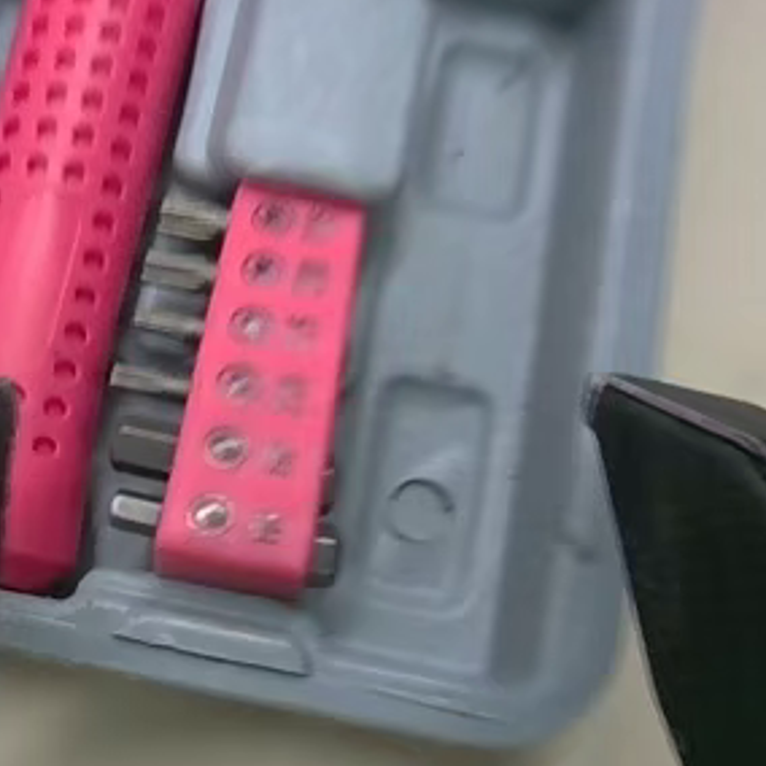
### The pink bit holder at pixel (254,376) is fixed in place; which horizontal direction should the pink-handled screwdriver at pixel (74,173) be shifted to reach it?
Right

### Is the pink bit holder at pixel (254,376) under 4 cm across?
Yes

### To get to the pink-handled screwdriver at pixel (74,173), what vertical direction in the photo does the pink bit holder at pixel (254,376) need to move in?
Up

